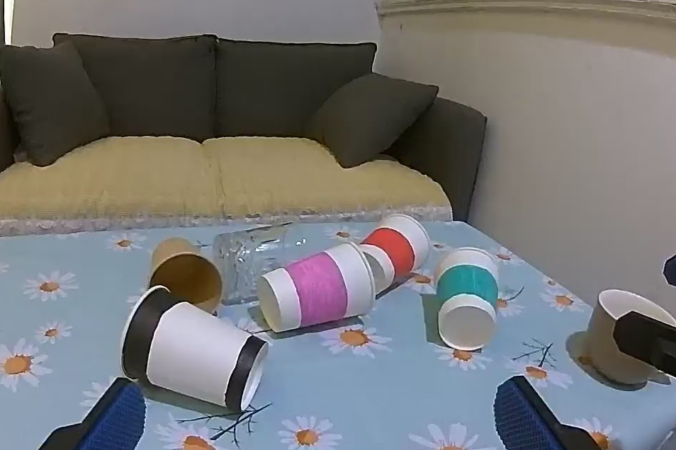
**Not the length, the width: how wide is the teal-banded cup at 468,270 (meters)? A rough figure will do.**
0.06 m.

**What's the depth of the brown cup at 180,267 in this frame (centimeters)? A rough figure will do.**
40 cm.

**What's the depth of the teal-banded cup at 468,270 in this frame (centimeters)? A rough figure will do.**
42 cm.

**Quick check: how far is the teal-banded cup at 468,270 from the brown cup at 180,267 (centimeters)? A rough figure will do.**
28 cm.

